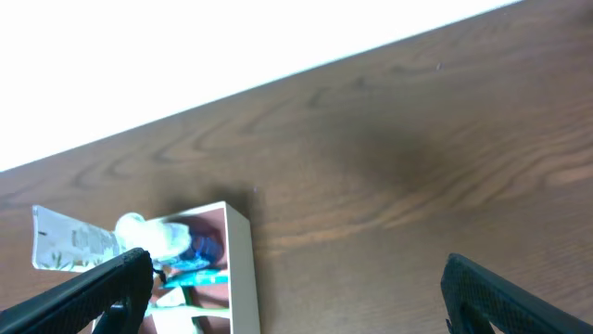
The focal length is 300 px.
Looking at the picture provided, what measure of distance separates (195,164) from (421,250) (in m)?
0.42

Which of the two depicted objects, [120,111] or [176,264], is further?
[120,111]

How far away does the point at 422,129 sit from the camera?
488mm

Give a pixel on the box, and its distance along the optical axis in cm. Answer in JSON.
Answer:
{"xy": [239, 269], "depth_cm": 39.1}

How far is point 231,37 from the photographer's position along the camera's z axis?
507mm

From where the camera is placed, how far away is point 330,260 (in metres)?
0.43

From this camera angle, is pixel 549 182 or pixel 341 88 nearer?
pixel 549 182

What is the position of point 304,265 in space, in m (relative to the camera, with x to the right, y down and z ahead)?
(0.016, 0.145, 0.437)

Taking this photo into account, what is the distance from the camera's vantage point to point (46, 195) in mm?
650

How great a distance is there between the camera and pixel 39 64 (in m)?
0.50

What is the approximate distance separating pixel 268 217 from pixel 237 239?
0.09 meters

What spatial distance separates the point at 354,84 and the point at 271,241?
325 millimetres

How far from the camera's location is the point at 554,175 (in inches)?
15.90

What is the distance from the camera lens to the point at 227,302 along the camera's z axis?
1.433 feet

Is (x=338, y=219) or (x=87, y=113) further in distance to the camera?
(x=87, y=113)

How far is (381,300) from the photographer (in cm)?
39.1

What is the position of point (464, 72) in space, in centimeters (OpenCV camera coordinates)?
(29.6, -16.0, 51.6)

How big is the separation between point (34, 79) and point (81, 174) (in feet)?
0.71
